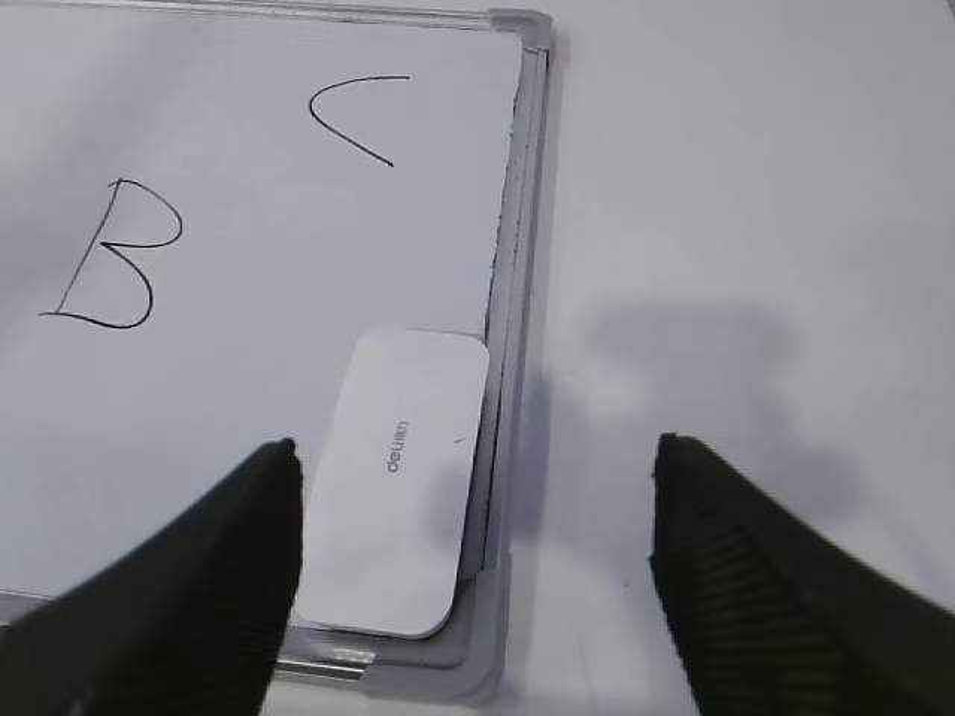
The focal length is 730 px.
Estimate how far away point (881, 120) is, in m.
0.469
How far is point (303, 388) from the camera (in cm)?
35.3
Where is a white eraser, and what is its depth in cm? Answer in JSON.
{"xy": [385, 507], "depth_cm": 27.8}
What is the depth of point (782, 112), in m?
0.474
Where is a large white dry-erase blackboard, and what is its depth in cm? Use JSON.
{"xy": [236, 193], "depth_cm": 43.3}
